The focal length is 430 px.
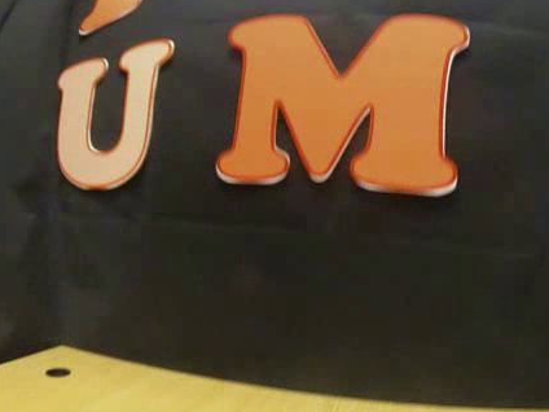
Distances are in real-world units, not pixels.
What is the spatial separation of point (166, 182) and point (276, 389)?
0.447 m

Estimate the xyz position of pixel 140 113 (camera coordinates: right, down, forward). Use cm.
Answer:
(-25.0, -20.0, 72.5)

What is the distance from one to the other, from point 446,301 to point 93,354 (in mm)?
711

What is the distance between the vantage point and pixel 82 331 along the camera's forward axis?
0.791 m

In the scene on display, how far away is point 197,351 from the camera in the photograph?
2.298 feet

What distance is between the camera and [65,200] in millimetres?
793

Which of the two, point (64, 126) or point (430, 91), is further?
point (64, 126)

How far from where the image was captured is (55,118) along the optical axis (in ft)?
2.649

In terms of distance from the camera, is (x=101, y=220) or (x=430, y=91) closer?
(x=430, y=91)

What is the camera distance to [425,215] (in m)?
0.569

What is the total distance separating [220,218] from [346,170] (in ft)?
0.714

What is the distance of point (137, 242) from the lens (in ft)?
2.393

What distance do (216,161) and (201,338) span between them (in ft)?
1.128

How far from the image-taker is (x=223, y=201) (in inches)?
26.47

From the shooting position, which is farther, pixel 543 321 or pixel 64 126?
pixel 64 126

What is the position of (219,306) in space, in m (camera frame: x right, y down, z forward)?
(-0.097, 0.186, 0.681)

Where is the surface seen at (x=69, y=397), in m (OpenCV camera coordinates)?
(-0.343, 0.304, 0.534)

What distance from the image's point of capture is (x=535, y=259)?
1.683 feet

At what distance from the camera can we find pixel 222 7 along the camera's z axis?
67.7 centimetres

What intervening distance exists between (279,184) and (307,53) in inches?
9.49

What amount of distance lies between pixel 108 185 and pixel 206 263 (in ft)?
0.874
